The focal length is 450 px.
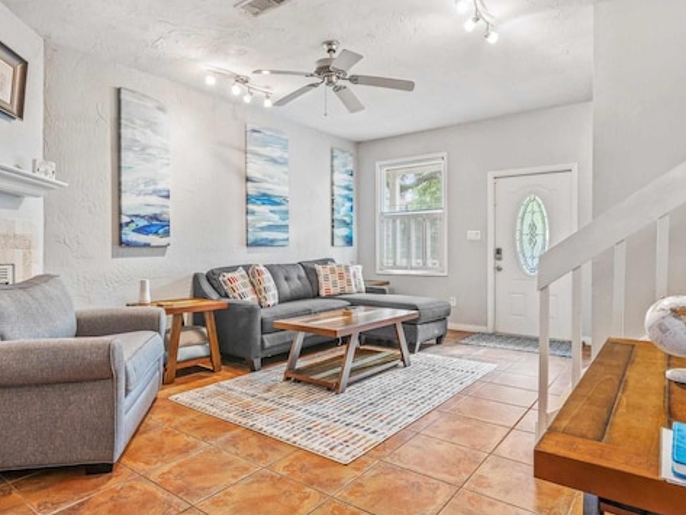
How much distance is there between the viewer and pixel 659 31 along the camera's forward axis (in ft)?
8.77

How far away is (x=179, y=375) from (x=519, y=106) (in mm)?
4356

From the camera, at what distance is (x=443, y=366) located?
12.9ft

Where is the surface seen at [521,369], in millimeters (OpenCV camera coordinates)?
(1499, 941, 3898)

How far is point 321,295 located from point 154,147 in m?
2.37

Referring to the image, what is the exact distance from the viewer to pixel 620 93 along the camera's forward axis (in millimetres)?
2770

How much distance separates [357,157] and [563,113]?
2.70m

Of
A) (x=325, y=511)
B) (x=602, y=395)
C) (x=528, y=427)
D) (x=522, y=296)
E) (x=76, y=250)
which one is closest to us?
(x=602, y=395)

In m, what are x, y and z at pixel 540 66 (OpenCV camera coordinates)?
(1.65, -1.61, 3.85)

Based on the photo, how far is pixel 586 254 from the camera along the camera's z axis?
213 cm

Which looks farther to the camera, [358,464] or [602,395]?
[358,464]

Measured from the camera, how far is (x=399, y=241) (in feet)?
20.6

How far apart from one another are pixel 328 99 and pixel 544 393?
3.53 meters

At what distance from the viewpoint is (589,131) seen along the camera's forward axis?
4.80m

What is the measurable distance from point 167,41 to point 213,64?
1.59ft

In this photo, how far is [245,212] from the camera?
489 centimetres

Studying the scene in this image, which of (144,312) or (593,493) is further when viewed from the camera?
(144,312)

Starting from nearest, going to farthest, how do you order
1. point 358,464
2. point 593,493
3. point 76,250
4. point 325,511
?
point 593,493 < point 325,511 < point 358,464 < point 76,250

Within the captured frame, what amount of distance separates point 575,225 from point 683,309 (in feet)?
13.2

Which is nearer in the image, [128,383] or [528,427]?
[128,383]

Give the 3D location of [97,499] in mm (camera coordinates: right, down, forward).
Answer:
(-1012, 997, 1844)

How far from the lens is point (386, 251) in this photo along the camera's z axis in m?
6.41

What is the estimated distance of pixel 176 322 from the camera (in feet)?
11.3
